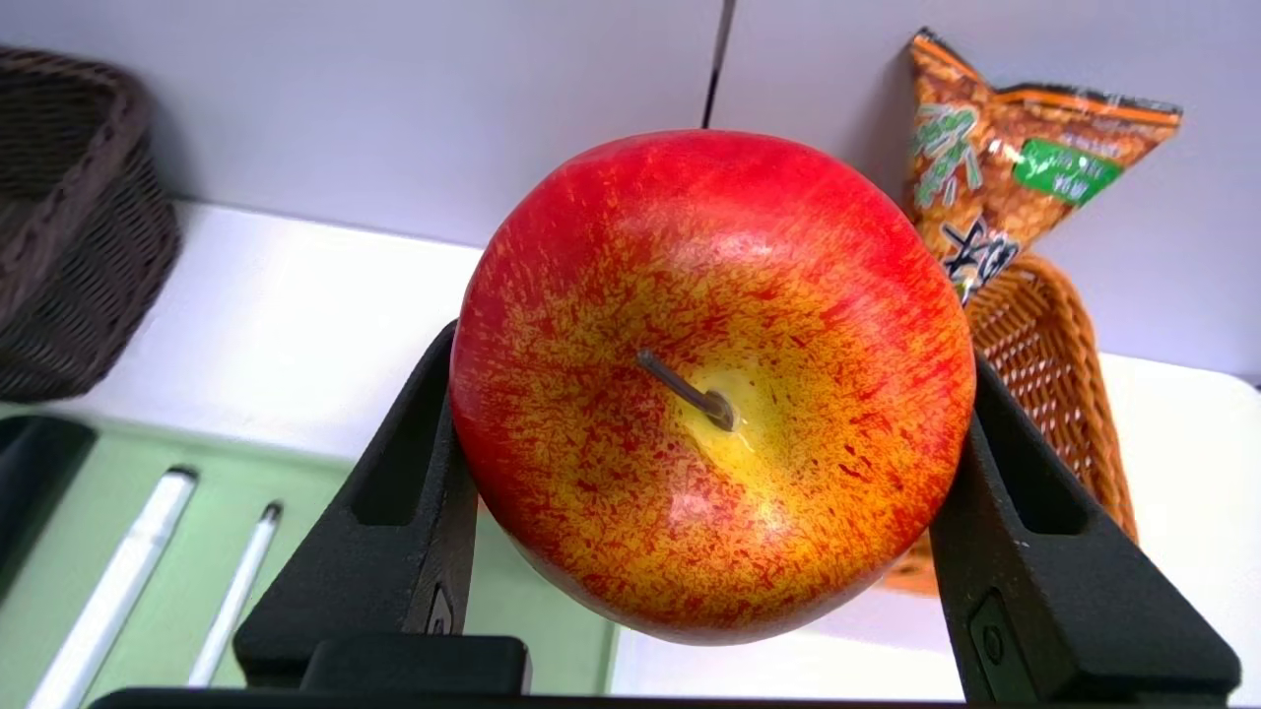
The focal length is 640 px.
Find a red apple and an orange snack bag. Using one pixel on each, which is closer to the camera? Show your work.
Red apple: pixel (706, 254), depth ≈ 8.0 cm
Orange snack bag: pixel (1022, 149), depth ≈ 26.2 cm
Compare the depths: 8.0 < 26.2
Closer to the camera: red apple
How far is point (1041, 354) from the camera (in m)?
0.338
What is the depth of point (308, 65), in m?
0.332
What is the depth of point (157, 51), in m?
0.341
